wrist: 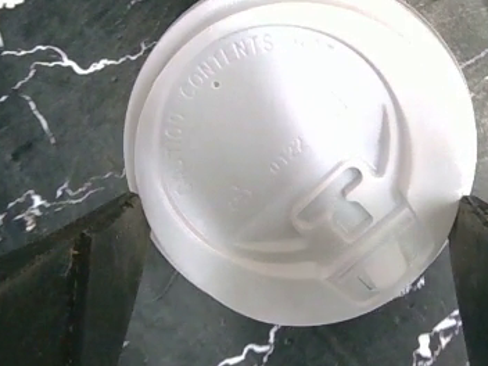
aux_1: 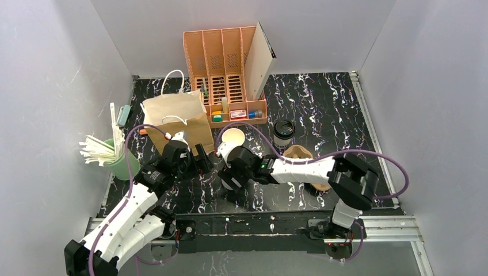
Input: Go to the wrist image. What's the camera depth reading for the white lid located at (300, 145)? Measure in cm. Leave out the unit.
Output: 14.1
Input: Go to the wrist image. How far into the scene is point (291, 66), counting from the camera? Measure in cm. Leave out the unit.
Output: 13.6
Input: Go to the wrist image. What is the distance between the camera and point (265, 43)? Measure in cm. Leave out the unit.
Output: 13.6
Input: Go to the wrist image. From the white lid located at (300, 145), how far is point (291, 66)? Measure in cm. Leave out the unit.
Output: 1.9
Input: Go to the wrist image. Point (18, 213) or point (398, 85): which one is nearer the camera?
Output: point (398, 85)
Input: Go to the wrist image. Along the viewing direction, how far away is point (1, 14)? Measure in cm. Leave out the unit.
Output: 18.2
